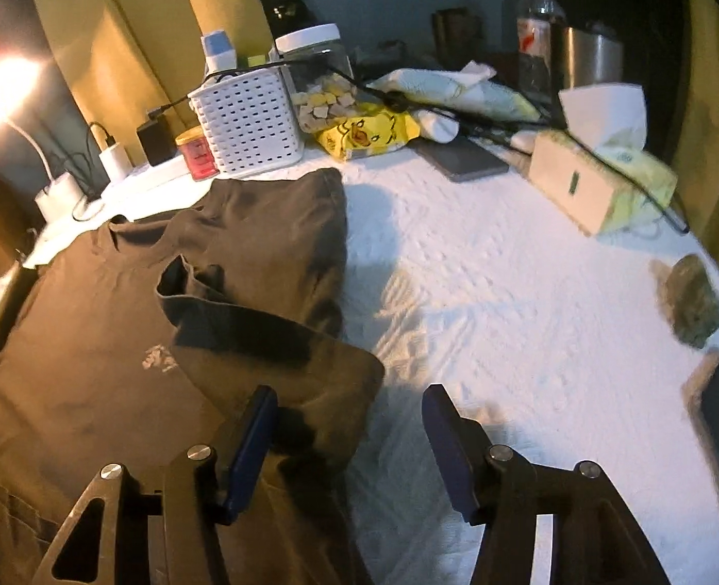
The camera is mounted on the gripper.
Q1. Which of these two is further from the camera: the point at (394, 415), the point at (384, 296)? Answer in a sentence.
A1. Looking at the point at (394, 415) and the point at (384, 296), the one further back is the point at (384, 296).

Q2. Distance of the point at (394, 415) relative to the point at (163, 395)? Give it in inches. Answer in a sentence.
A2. Measured point to point, the point at (163, 395) and the point at (394, 415) are 5.0 inches apart.

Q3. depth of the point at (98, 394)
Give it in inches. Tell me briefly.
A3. The scene depth at the point at (98, 394) is 6.0 inches.

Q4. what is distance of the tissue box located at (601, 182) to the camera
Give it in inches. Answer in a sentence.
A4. The z-distance from the camera to the tissue box located at (601, 182) is 6.4 inches.

